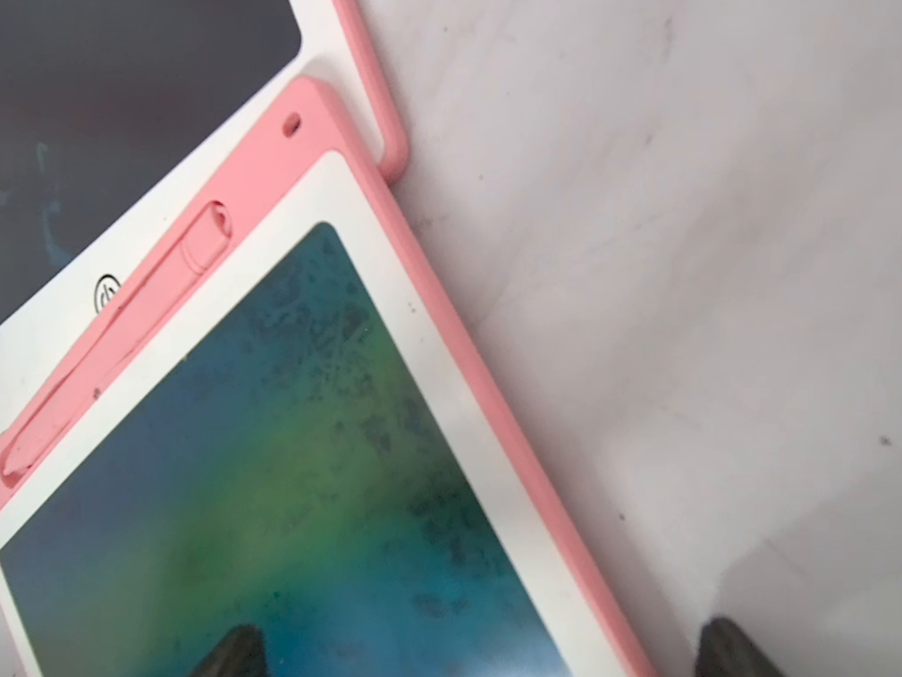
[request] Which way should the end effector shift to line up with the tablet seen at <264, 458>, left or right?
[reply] left
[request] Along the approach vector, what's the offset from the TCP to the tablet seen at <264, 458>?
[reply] 1.6in
